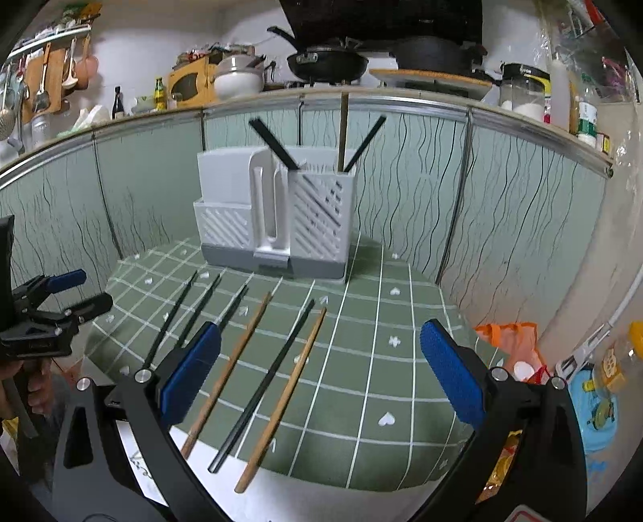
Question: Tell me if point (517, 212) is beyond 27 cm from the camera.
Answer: Yes.

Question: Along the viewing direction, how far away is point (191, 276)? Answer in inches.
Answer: 14.4 in.

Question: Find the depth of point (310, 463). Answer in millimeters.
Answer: 151 mm.

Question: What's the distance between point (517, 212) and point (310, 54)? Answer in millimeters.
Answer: 809 mm.

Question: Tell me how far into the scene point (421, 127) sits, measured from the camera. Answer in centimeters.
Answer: 48.8 cm.

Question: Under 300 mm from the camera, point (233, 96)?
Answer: No.

